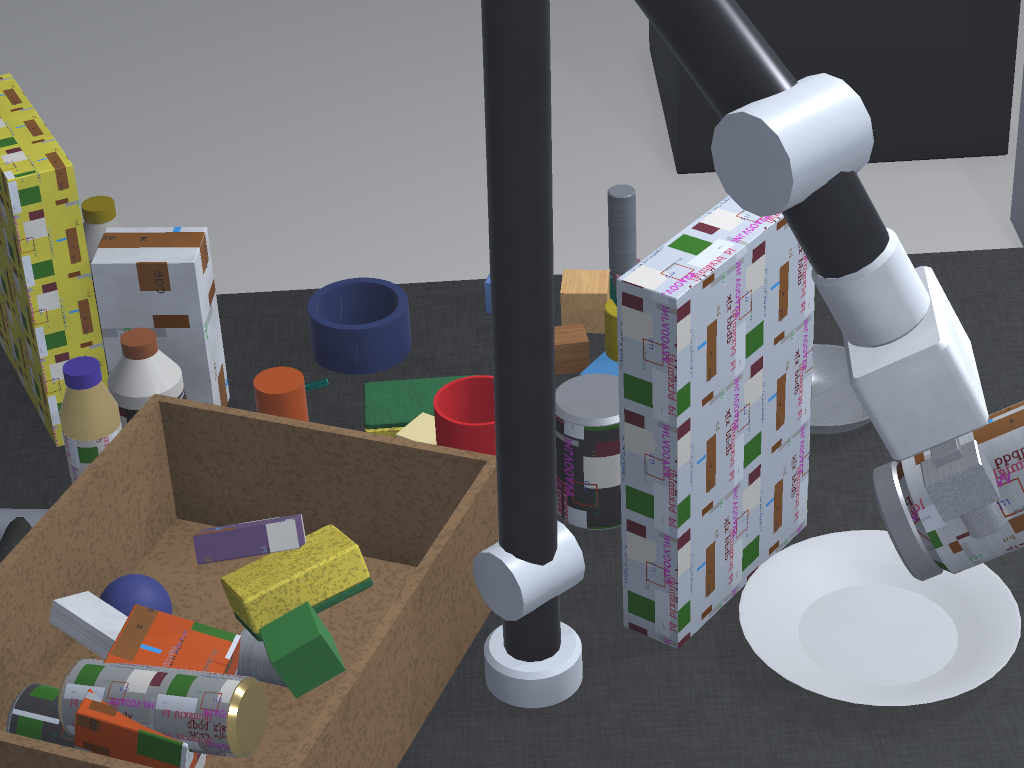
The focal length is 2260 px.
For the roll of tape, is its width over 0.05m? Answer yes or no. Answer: yes
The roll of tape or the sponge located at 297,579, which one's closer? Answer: the sponge
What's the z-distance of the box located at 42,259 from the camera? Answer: 1.88m
